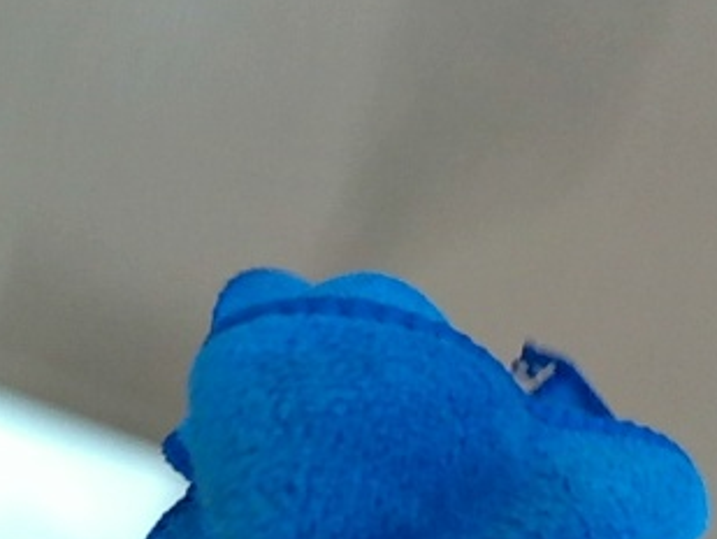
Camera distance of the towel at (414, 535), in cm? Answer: 12.1 cm
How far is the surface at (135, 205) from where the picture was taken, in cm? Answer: 42.8 cm
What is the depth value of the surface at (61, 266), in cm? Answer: 42.4 cm
